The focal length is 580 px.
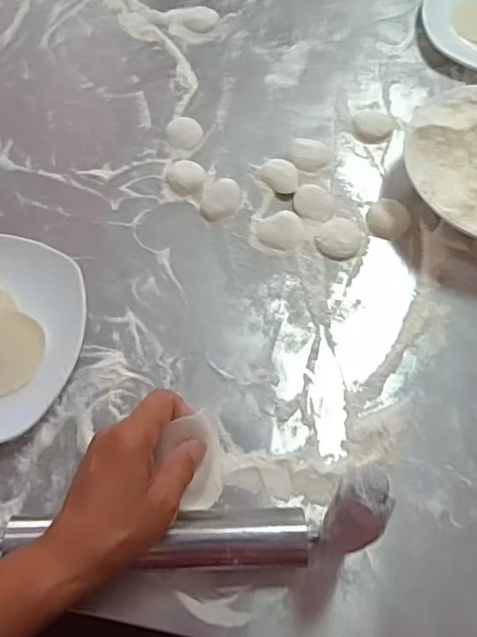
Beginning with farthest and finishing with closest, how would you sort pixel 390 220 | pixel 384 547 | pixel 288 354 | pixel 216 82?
pixel 216 82, pixel 390 220, pixel 288 354, pixel 384 547

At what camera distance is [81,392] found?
46.4 cm

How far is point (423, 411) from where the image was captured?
46.5 cm

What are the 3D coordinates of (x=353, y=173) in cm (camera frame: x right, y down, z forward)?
(11.1, -14.2, 55.4)

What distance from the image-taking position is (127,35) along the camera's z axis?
0.622 m

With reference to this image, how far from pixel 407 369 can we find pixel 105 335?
248 mm

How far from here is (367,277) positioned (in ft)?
1.684

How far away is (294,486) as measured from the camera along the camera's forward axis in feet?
1.441

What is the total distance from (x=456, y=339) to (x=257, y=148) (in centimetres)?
25.8

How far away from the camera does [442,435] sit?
1.498 ft

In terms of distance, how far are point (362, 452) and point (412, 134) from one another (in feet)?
0.910

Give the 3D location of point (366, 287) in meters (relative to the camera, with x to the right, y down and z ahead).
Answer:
(0.111, -0.029, 0.510)

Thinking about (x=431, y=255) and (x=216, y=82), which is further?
(x=216, y=82)

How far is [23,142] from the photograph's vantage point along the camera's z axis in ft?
1.857

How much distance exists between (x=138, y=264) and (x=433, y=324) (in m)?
0.258

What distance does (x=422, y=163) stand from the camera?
1.677 ft

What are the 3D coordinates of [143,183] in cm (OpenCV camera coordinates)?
(-9.2, -13.1, 54.6)

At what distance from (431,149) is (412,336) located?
16.9 centimetres

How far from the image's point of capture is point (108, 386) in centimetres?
46.7

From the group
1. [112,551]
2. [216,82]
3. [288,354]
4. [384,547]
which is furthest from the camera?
[216,82]

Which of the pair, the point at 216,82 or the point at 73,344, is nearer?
the point at 73,344

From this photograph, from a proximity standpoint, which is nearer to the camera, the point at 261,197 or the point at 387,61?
the point at 261,197

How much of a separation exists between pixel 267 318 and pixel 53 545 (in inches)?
9.38
